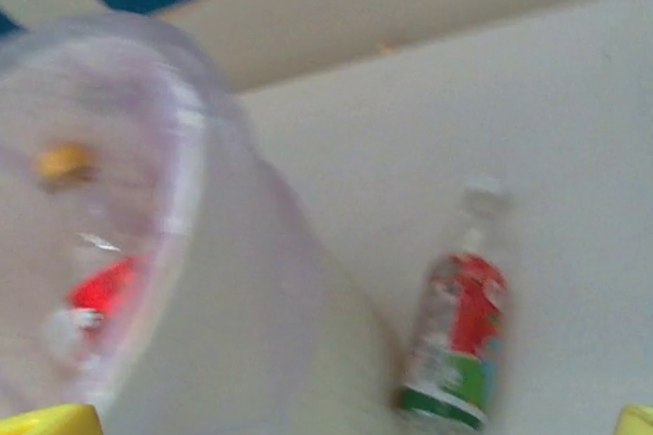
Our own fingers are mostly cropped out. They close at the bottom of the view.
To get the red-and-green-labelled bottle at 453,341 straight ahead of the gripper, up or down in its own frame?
down
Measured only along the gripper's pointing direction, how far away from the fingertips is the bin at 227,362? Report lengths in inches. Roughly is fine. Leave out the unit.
4
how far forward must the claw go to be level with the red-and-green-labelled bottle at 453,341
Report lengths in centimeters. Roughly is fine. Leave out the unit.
23
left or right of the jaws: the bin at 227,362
left
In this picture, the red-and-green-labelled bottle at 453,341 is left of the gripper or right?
right
